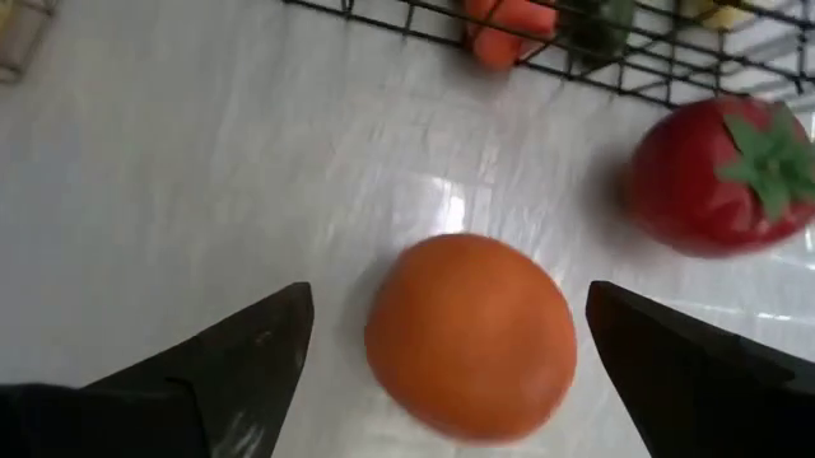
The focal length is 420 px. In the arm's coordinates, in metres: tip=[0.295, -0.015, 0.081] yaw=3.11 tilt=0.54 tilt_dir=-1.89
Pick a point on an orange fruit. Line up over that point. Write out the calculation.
Orange fruit: pixel (471, 333)
Going straight down, the gripper lands at: (432, 300)
Offset right in the image ≈ 0.011 m
Offset up in the image ≈ -0.011 m
Image right, in the arm's axes = (cos(yaw), sin(yaw)) = (cos(3.11), sin(3.11)) = (-1.000, 0.032)
Image up, in the arm's axes = (-sin(yaw), cos(yaw)) = (-0.032, -1.000)
Move = offset right * image right + offset up * image up = 0.011 * (-1.000, 0.032) + (-0.011) * (-0.032, -1.000) = (-0.011, 0.011) m
Goal = tip + move = (0.295, -0.015) + (-0.011, 0.011) = (0.284, -0.004) m
Length of the move = sqrt((-0.011)^2 + 0.011^2) = 0.016 m
Already lined up (within 0.02 m)? 0.016 < 0.02, so yes
